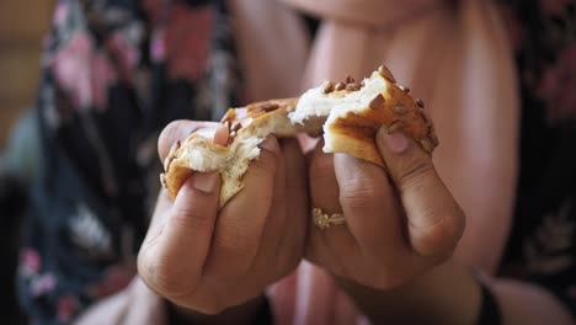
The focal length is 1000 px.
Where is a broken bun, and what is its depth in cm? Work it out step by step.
Position in the image: (303, 116)
Edges: (165, 163), (421, 101)
Size in pixels = sqrt((421 - 165)^2 + (163 - 101)^2) = 263 px
True size ≈ 12.5 cm
Distance = focal length * true size / size in pixels = 1000 * 12.5 / 263 = 47.5 cm
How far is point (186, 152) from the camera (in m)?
0.47
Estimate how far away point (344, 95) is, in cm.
47.4
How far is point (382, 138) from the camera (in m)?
0.47
